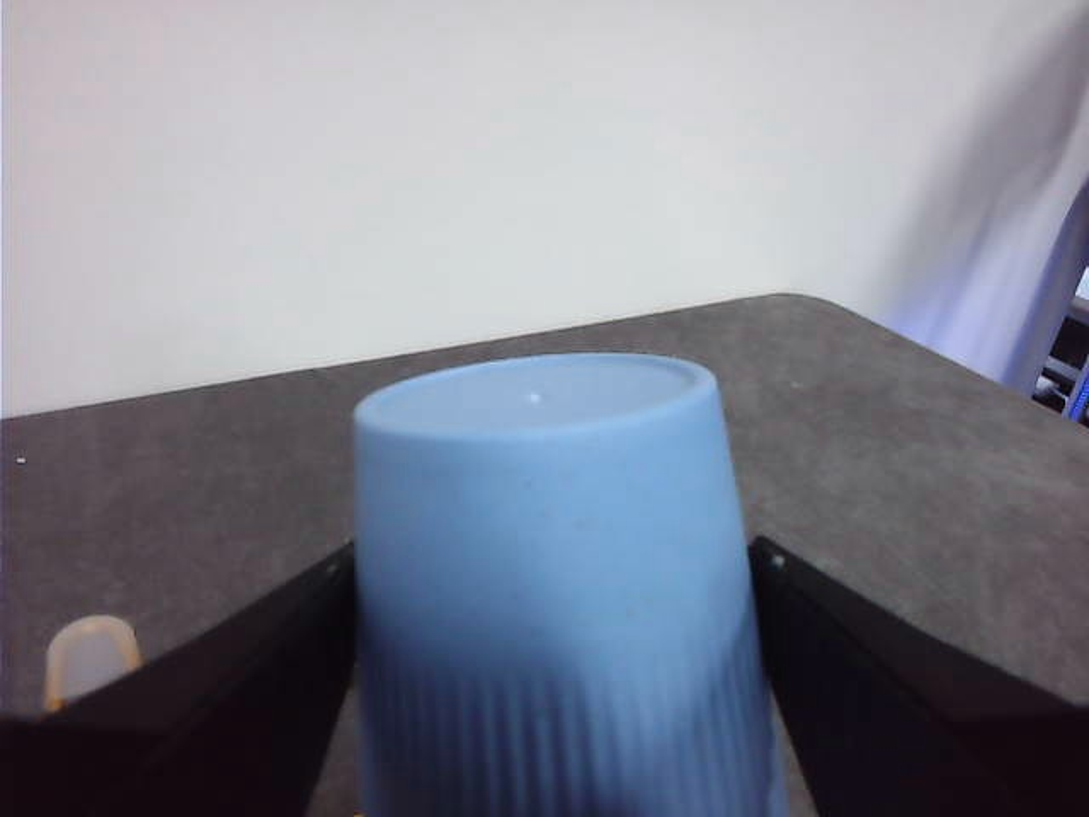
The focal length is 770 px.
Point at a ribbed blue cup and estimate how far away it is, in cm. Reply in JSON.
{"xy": [562, 654], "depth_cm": 9.6}
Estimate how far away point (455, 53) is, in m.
0.554
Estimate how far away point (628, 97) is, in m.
0.644
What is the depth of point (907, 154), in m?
0.852
